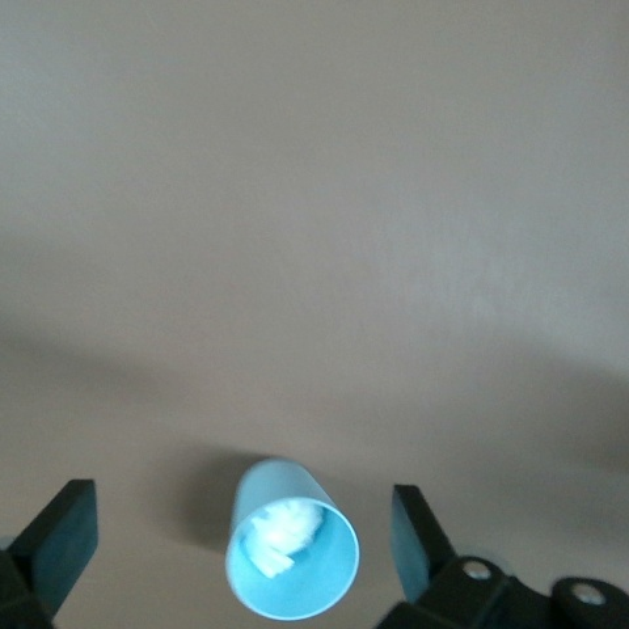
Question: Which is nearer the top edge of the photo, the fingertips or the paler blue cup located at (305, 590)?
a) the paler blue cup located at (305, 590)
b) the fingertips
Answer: b) the fingertips

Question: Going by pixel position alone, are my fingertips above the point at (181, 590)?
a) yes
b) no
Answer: a) yes

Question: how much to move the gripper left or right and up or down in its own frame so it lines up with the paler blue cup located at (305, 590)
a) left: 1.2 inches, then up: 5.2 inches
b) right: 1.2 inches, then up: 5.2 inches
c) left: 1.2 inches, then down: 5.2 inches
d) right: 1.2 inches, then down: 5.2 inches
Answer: d) right: 1.2 inches, then down: 5.2 inches

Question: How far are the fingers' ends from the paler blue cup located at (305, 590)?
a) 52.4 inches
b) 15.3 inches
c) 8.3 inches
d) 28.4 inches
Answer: c) 8.3 inches

